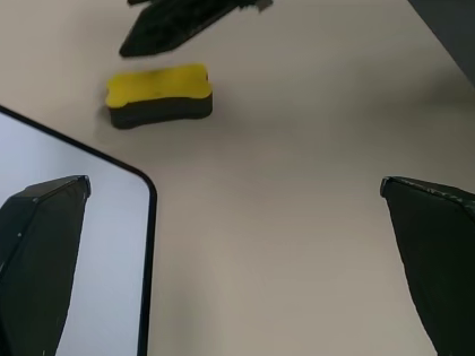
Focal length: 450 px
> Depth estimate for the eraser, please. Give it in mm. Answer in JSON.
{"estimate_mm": 280}
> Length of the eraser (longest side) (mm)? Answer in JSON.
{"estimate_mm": 67}
